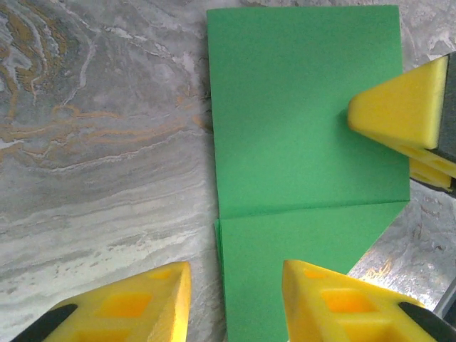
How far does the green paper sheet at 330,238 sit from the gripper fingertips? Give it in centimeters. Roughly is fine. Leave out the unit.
7
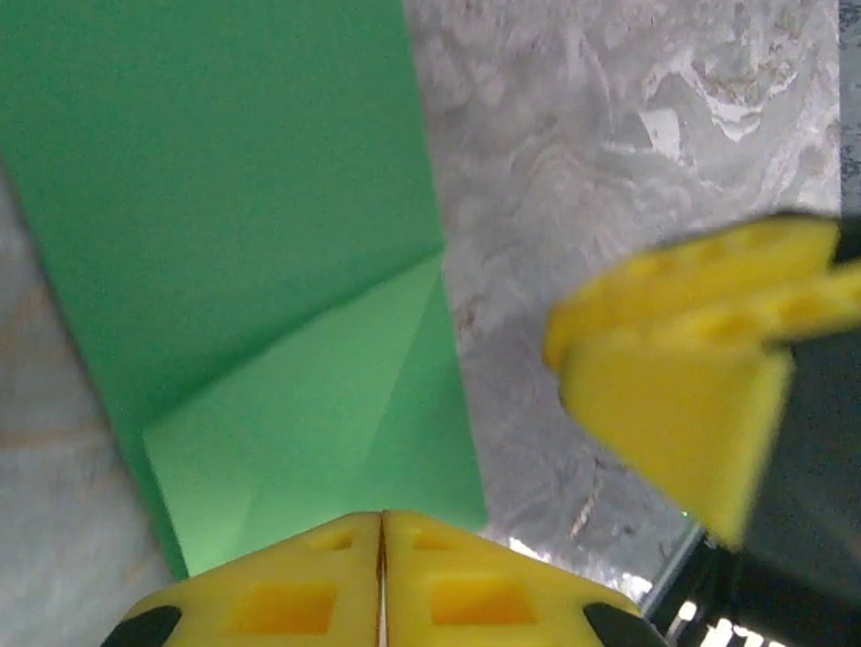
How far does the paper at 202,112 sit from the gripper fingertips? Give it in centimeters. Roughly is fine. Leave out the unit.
9
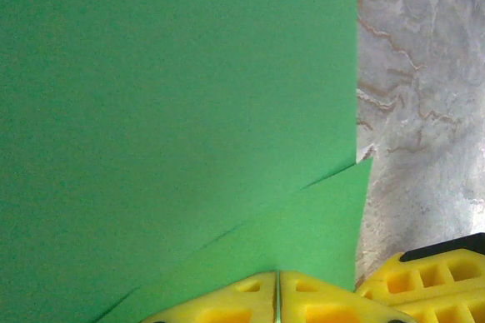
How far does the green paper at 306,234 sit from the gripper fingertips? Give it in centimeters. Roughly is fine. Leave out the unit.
2
